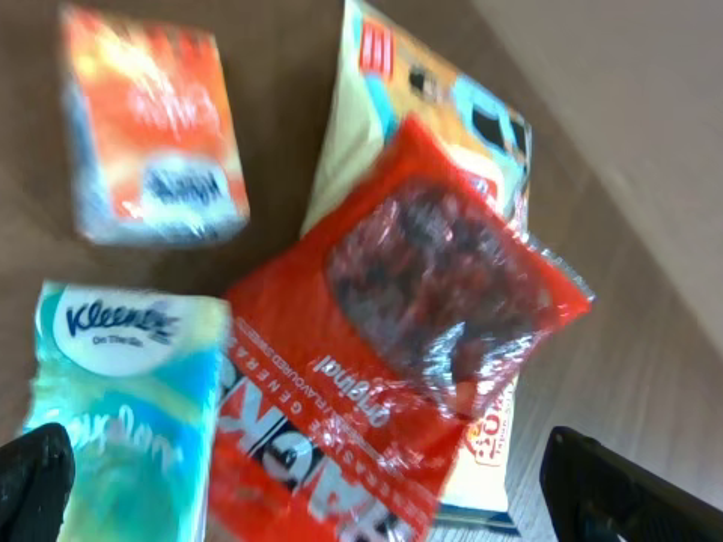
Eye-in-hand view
Q: How far do the fingertips need to slide left or right to match up with the red bag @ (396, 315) (inches)? Reply in plain English.
A: The lateral shift required before the jaws line up with the red bag is 1.2 in right.
Q: I need to center on the packet @ (158, 182). Shift left or right? Reply in plain English.
A: Compared with the jaws, the packet @ (158, 182) is off to the left.
Q: Advance the TCP 7.8 in along its approach direction: would it remain short of the packet @ (158, 182)?
A: no
Q: Based on the wrist camera, what up or down move of the end effector aligns it with the packet @ (158, 182) (inches)? Reply in plain English.
A: In the gripper's frame, the packet @ (158, 182)'s up/down displacement from the approach line is 1.2 in up.
